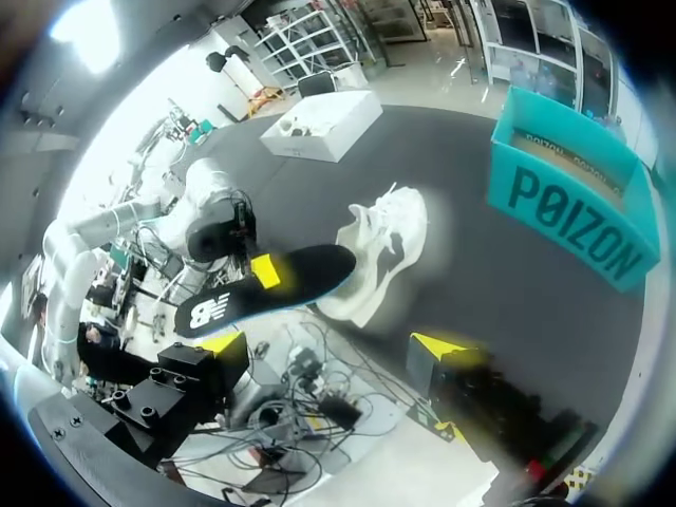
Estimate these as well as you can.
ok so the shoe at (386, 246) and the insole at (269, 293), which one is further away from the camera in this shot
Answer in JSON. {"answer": "shoe"}
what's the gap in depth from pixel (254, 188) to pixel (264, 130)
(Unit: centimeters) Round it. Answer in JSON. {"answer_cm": 28}
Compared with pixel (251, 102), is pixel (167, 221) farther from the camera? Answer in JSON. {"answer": false}
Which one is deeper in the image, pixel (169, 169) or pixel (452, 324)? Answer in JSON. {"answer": "pixel (169, 169)"}
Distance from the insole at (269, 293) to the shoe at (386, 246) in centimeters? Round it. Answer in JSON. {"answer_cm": 19}
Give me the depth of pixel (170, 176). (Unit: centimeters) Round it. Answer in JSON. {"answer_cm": 303}
